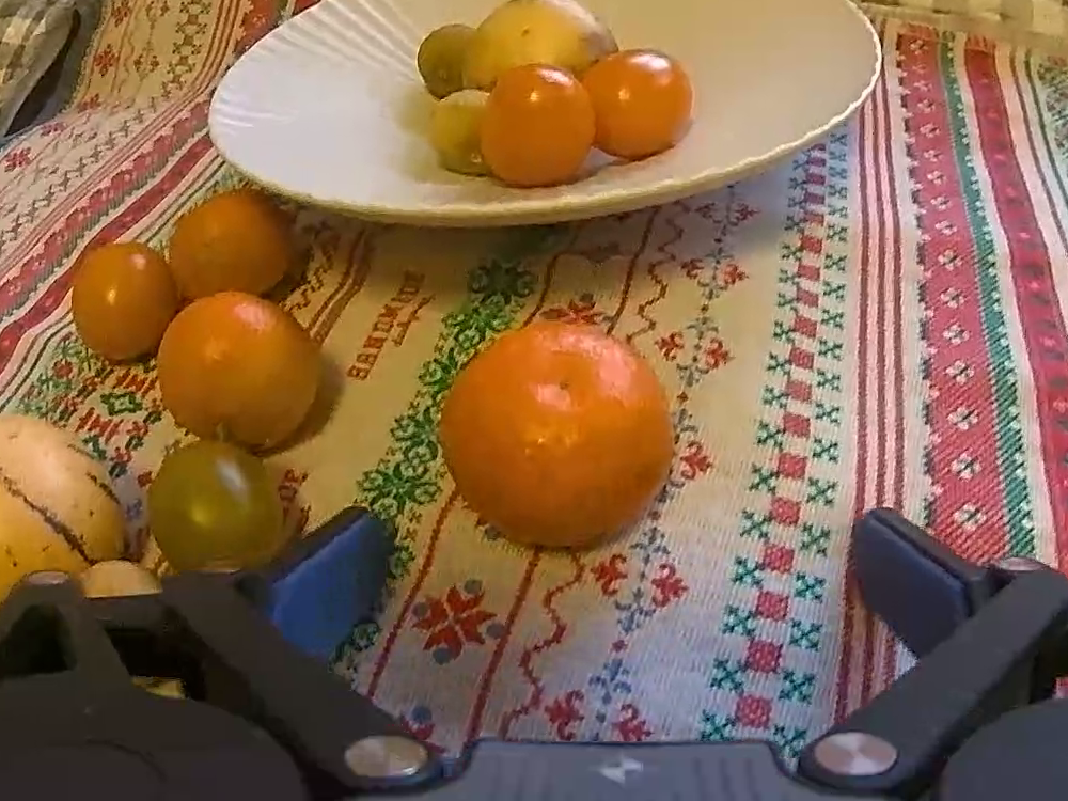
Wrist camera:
Q: Distance of the white plate from the lens?
a: 0.128 meters
b: 0.487 meters
c: 0.250 meters
A: c
Q: How wide must the gripper open to fit around the tangerine at (556, 421)?
a: 0.042 meters
b: 0.089 meters
A: a
Q: So how far away from us is the tangerine at (556, 421) in this picture?
a: 0.137 meters
b: 0.257 meters
A: a
